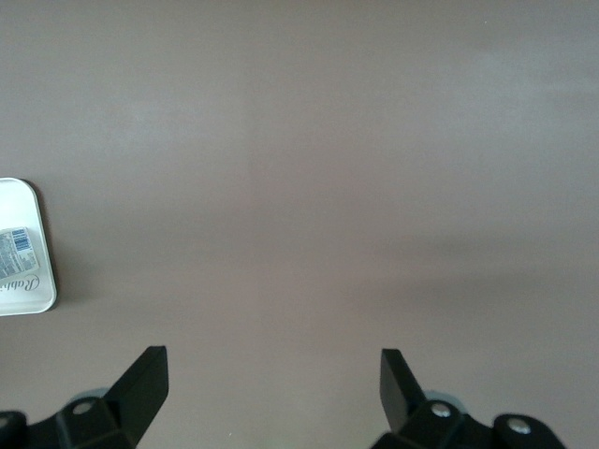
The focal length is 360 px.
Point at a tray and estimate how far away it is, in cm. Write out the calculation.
Position in the image: (45, 282)
Endpoints: (28, 183), (28, 313)
Span in the image = 313 - 183 = 130 px
Physical span ≈ 21.6 cm
Depth = focal length × physical span / span in the image = 360 × 21.6 / 130 = 59.8 cm
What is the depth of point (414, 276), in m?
0.592
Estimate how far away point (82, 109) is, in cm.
54.6
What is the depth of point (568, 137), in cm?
55.4
